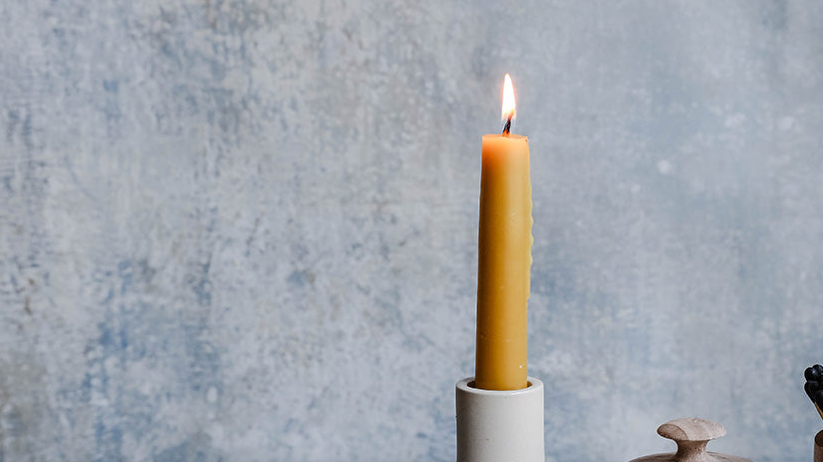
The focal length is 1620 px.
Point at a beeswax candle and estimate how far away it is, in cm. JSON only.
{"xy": [504, 257], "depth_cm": 70.8}
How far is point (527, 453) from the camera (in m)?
0.720
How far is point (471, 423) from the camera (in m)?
0.718
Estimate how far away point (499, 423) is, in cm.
71.3
